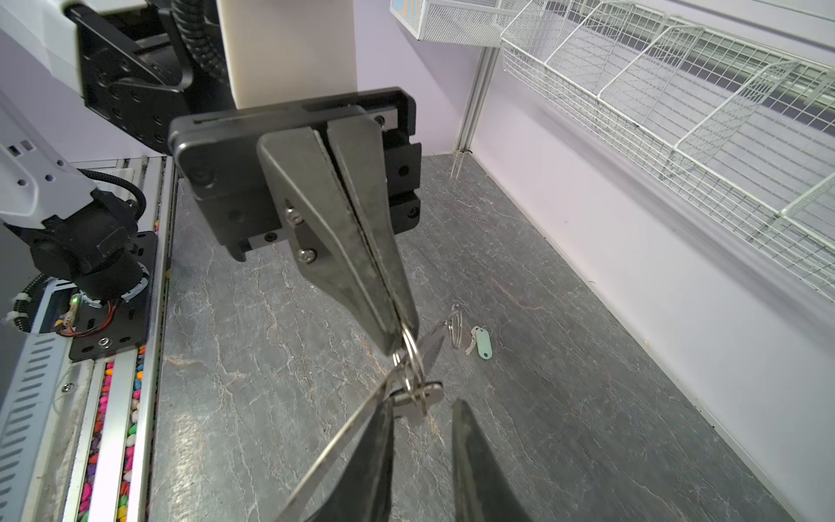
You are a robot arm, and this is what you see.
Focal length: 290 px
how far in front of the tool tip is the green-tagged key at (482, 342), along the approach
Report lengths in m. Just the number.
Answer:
0.301
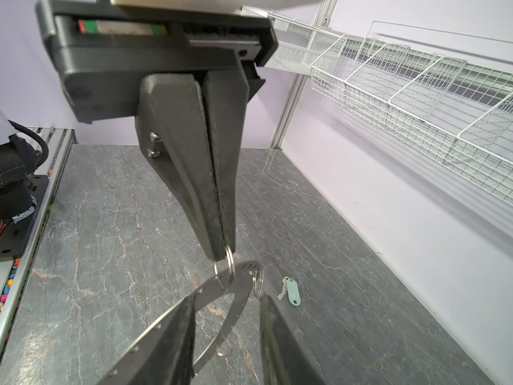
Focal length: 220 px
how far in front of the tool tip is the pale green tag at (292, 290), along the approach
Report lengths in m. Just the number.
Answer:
0.224
